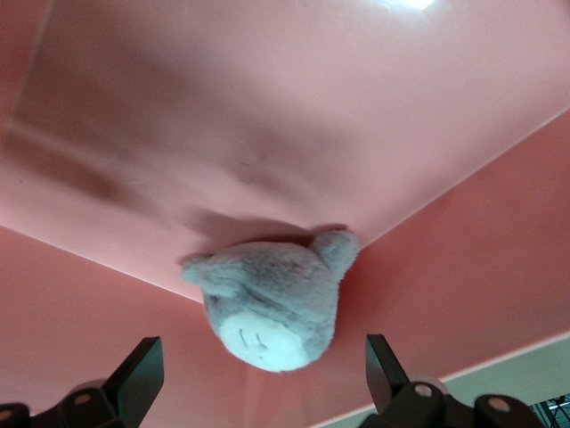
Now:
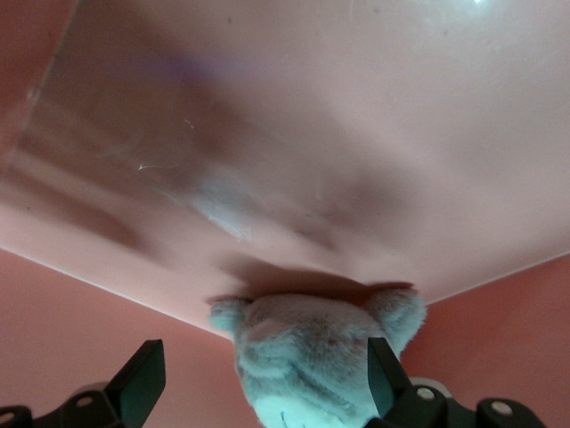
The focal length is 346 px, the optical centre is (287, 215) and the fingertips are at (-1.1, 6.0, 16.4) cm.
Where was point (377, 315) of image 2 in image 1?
[316, 250]
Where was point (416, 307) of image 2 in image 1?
[348, 240]
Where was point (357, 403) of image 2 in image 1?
[297, 310]
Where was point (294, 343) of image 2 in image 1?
[242, 267]
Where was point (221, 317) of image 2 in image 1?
[190, 271]
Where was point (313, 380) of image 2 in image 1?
[259, 294]
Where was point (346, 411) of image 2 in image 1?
[288, 317]
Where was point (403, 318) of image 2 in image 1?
[337, 250]
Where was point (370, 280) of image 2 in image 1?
[311, 225]
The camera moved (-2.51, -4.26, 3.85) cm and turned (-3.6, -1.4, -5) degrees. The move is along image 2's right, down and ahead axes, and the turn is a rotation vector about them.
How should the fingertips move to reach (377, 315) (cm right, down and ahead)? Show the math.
Same point in image 1: (316, 250)
Lens distortion: small
Corrected for the turn = (316, 250) rotated by (3.6, 1.4, 5) degrees = (322, 231)
Disparity in y = 231 - 315 = -84 px
Pixels from centre = 231 - 215 = 16 px
Depth = (focal length × move down - pixels from centre × move ahead) / disparity = (346 × (-4.26) - 16 × 3.85) / (-84) = (-1473.96 - 61.6) / (-84) = -1535.56 / (-84) = 18.3 cm
Right of the camera = (x - centre x) × depth / focal length = (377 - 287) × 18.3 / 346 = 4.8 cm
Down from the camera = (y - centre y) × depth / focal length = (315 - 215) × 18.3 / 346 = 5.3 cm
From the fingertips = (right, down, depth) - fingertips = (4.8, 5.3, 18.3) - (-1.1, 6.0, 16.4) = (5.9, -0.7, 1.9) cm
Between the fingers? no
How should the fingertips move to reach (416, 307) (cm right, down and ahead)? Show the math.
Same point in image 1: (348, 240)
Lens distortion: small
Corrected for the turn = (348, 240) rotated by (3.6, 1.4, 5) degrees = (355, 224)
Disparity in y = 224 - 307 = -83 px
Pixels from centre = 224 - 215 = 9 px
Depth = (focal length × move down - pixels from centre × move ahead) / disparity = (346 × (-4.26) - 9 × 3.85) / (-83) = (-1473.96 - 34.65) / (-83) = -1508.61 / (-83) = 18.2 cm
Right of the camera = (x - centre x) × depth / focal length = (416 - 287) × 18.2 / 346 = 6.8 cm
Down from the camera = (y - centre y) × depth / focal length = (307 - 215) × 18.2 / 346 = 4.8 cm
From the fingertips = (right, down, depth) - fingertips = (6.8, 4.8, 18.2) - (-1.1, 6.0, 16.4) = (7.9, -1.2, 1.8) cm
Between the fingers? no
